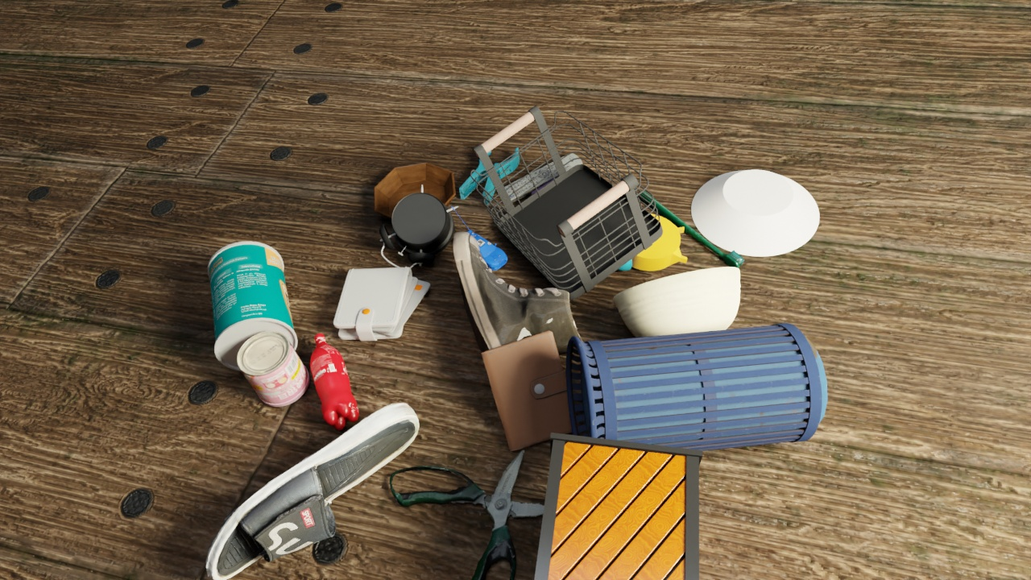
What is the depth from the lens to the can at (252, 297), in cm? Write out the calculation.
Opposite edges: (238, 242), (238, 370)
True size across the line of sight ≈ 16.9 cm
Apparent size = 370 − 242 = 128 px
Focal length ≈ 740 px
Depth = focal length × true size / apparent size = 740 × 16.9 / 128 = 97.7 cm
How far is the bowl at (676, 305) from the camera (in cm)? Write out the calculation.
Opposite edges: (615, 305), (740, 293)
True size across the line of sight ≈ 15.0 cm
Apparent size = √((740 − 615)² + (305 − 293)²) = 126 px
Depth = focal length × true size / apparent size = 740 × 15.0 / 126 = 88.1 cm
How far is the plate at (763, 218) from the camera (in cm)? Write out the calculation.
Opposite edges: (690, 214), (820, 214)
True size across the line of sight ≈ 18.2 cm
Apparent size = 820 − 690 = 130 px
Depth = focal length × true size / apparent size = 740 × 18.2 / 130 = 103.6 cm
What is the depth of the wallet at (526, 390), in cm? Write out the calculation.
Opposite edges: (516, 341), (547, 440)
True size across the line of sight ≈ 11.9 cm
Apparent size = √((547 − 516)² + (440 − 341)²) = 104 px
Depth = focal length × true size / apparent size = 740 × 11.9 / 104 = 84.7 cm
